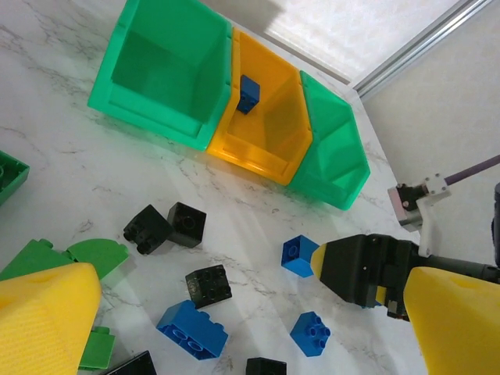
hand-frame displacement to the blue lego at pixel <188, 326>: 4.8 cm to the left, 13.4 cm down and 8.0 cm forward
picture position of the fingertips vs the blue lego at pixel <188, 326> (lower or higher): higher
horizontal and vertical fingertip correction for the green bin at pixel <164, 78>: 11.4 cm to the left and 0.2 cm up
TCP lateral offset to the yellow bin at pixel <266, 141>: 1.8 cm to the right
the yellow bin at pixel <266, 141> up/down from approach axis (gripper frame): 9.0 cm down
